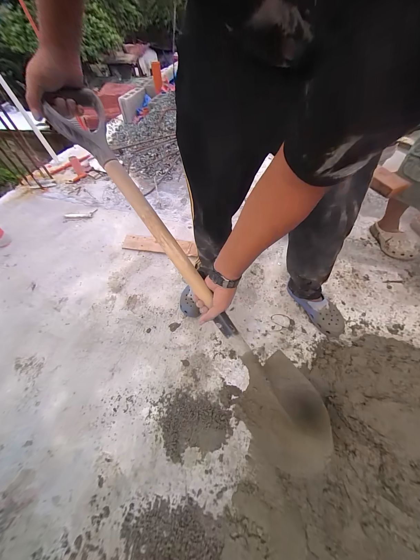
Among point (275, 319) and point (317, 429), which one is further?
point (275, 319)

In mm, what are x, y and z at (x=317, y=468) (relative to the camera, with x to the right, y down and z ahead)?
(263, 464, 496)

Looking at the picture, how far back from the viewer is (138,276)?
101.6 centimetres

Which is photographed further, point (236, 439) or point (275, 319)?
point (275, 319)

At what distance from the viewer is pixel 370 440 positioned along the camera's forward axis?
0.574 m

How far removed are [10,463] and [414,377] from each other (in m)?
1.294

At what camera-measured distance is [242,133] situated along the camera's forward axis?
0.484m

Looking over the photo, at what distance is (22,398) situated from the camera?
0.718m

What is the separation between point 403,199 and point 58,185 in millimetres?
1846

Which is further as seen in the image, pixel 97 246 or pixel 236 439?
pixel 97 246

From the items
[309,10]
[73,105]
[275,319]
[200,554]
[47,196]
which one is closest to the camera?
[309,10]

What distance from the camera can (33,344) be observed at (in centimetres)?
80.9

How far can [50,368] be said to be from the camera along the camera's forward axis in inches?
30.29

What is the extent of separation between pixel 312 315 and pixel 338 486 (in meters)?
0.515

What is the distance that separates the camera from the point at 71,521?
0.551 meters

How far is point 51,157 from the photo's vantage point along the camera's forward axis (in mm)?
1374

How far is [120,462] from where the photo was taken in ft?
2.046

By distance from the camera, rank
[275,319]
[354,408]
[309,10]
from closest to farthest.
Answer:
[309,10], [354,408], [275,319]

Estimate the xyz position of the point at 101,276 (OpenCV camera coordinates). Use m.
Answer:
(-0.543, -0.018, 1.006)

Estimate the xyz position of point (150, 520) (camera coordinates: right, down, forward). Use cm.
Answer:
(-16.3, 66.2, 55.5)

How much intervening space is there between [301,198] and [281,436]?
1.831 feet

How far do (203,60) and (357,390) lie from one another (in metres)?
0.966

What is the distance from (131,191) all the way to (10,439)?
0.876 metres
